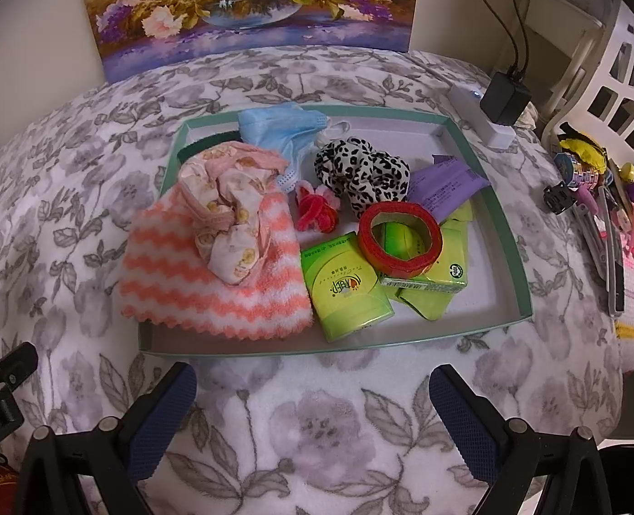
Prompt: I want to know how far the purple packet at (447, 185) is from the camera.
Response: 20 centimetres

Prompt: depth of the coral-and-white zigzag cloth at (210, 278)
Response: 15 centimetres

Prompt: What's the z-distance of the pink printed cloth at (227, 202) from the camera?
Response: 15 centimetres

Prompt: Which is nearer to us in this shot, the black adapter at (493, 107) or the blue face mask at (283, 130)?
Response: The blue face mask

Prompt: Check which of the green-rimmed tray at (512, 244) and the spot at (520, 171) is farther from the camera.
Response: The spot at (520, 171)

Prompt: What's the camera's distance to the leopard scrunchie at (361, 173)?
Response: 18 centimetres

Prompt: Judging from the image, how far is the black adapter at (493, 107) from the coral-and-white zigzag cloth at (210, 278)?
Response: 37 centimetres

